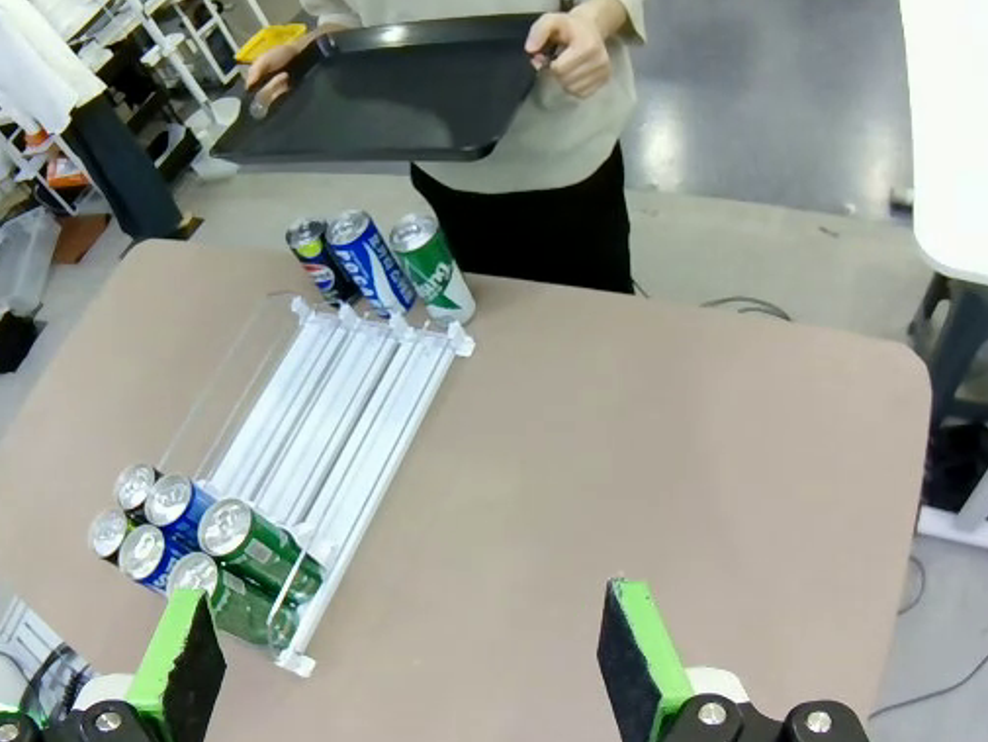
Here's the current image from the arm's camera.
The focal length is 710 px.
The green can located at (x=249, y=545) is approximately 50 millimeters in width.
